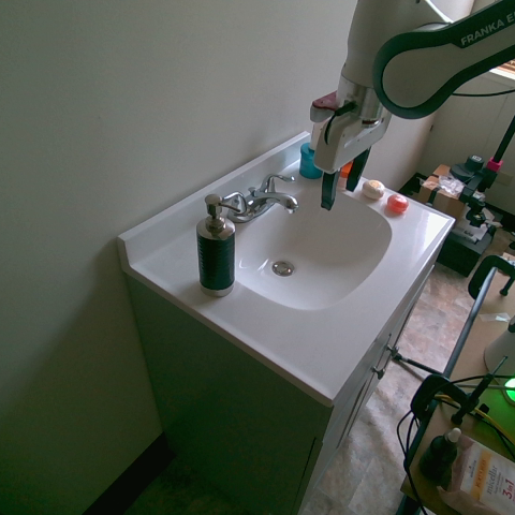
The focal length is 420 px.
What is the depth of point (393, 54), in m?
0.50
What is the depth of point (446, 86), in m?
0.49
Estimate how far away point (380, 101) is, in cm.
54.7
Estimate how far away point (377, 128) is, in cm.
73.3
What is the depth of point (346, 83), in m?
0.63
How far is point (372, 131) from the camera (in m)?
0.72
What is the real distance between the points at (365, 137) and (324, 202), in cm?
13.0
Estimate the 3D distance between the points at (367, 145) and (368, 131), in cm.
3.1
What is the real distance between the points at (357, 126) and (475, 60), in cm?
21.8
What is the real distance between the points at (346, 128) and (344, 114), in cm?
2.2
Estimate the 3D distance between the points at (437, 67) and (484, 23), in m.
0.06
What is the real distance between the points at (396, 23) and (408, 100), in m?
0.13
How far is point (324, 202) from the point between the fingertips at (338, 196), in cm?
4.8
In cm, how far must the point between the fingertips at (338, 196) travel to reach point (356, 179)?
4.9
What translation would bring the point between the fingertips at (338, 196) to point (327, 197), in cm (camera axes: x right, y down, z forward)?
-2.2, 0.9, -4.9
